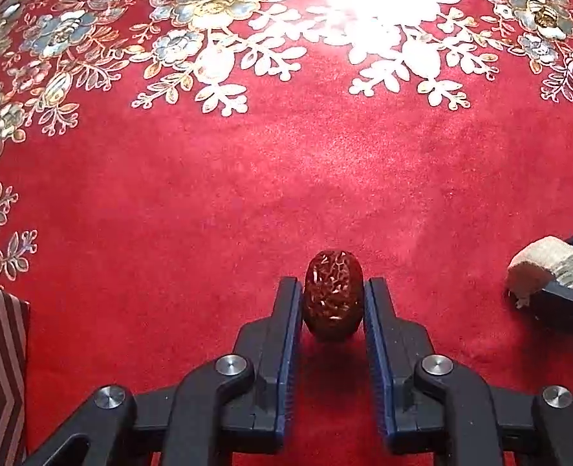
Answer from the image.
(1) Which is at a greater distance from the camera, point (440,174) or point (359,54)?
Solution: point (359,54)
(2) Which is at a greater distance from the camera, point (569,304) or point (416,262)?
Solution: point (416,262)
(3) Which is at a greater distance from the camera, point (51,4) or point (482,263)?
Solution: point (51,4)
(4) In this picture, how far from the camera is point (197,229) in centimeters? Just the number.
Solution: 15.7
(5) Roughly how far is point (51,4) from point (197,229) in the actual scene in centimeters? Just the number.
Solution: 23.5
